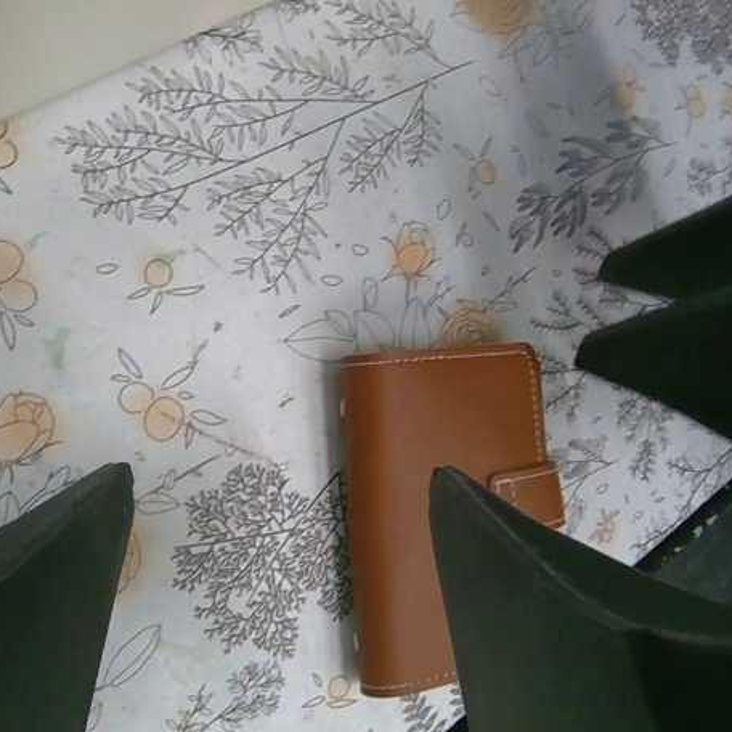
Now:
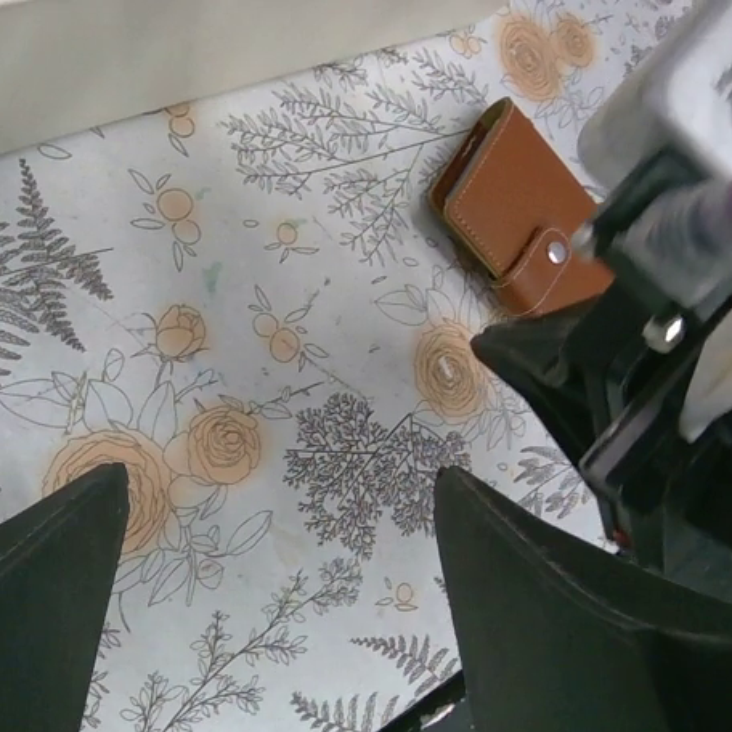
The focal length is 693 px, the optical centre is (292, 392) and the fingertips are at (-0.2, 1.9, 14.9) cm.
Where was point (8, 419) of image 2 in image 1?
out of view
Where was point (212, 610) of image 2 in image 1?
out of view
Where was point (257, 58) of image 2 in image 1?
[101, 43]
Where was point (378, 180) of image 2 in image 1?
[282, 179]
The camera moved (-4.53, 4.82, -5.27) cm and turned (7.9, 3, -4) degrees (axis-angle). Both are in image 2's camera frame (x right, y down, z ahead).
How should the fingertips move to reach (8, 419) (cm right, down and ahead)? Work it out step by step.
In image 1: out of view, so can't triangulate
Estimated depth ~ 19.7 cm
Right of the camera = (x - centre x) * depth / focal length = (8 - 292) * 19.7 / 693 = -8.1 cm
Down from the camera = (y - centre y) * depth / focal length = (419 - 392) * 19.7 / 693 = 0.8 cm
Offset = (right, down, depth) - fingertips = (-8.1, 0.8, 19.7) - (-0.2, 1.9, 14.9) = (-7.9, -1.1, 4.8) cm
Is that point where the fingertips would close? no
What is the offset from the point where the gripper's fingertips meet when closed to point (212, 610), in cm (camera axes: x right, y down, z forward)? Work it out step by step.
In image 1: out of view, so can't triangulate
Estimated depth ~ 21.9 cm
Right of the camera = (x - centre x) * depth / focal length = (212 - 292) * 21.9 / 693 = -2.5 cm
Down from the camera = (y - centre y) * depth / focal length = (610 - 392) * 21.9 / 693 = 6.9 cm
Offset = (right, down, depth) - fingertips = (-2.5, 6.9, 21.9) - (-0.2, 1.9, 14.9) = (-2.3, 5.0, 7.0) cm
Is that point where the fingertips would close? no
